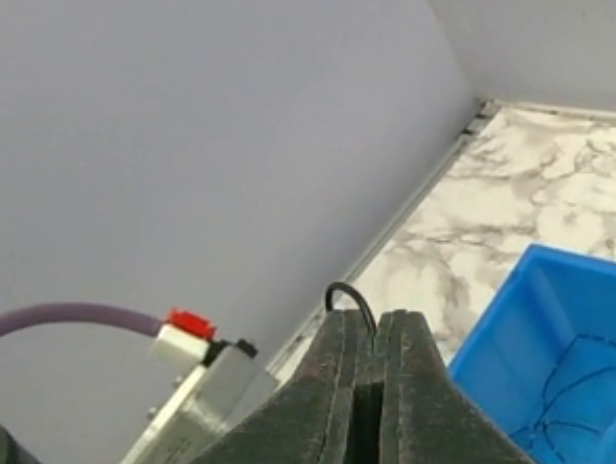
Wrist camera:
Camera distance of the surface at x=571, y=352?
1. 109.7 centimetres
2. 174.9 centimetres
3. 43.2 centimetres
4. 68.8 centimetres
4.
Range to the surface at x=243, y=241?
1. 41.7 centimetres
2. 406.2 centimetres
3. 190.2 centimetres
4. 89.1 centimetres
4.
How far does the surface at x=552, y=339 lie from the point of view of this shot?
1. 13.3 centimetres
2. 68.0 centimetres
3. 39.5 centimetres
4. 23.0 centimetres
2.
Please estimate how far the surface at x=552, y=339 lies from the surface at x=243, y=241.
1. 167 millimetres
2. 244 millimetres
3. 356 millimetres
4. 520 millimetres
3.
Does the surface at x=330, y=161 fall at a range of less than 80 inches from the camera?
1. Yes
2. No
1.
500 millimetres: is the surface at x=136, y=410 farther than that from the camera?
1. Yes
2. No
1.
